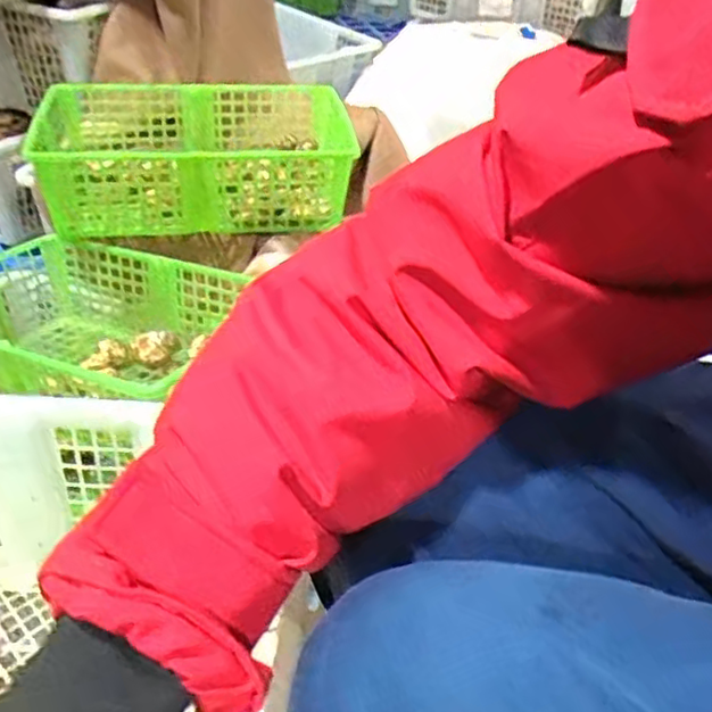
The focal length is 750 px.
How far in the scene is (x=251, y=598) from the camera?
12.01 inches

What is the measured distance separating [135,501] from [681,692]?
20.1cm

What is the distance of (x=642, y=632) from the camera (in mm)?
261

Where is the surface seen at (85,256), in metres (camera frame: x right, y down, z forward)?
(-0.297, -0.109, 0.825)

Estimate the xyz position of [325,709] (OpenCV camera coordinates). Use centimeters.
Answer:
(-1.0, 11.8, 25.1)

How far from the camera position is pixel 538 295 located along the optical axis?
294mm

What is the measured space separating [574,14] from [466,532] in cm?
142.7

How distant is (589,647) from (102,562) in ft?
0.57

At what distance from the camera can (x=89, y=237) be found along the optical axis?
81.1cm

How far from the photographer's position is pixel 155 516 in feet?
0.95

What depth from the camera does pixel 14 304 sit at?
828 mm

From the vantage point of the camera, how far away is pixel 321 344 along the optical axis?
12.73 inches

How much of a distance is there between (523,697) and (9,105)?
3.649 ft

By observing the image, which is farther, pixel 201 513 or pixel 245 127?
pixel 245 127

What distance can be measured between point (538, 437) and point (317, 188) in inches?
20.08

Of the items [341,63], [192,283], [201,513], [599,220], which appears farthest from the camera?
[341,63]

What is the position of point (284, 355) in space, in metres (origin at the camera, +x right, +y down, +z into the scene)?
(-0.031, 0.000, 0.323)

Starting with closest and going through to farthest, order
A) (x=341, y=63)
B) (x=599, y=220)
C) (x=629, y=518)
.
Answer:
1. (x=599, y=220)
2. (x=629, y=518)
3. (x=341, y=63)

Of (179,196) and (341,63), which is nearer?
(179,196)

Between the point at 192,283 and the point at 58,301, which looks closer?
the point at 192,283

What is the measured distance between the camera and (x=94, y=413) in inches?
21.74

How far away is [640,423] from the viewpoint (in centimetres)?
37.2

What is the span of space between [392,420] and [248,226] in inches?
21.42
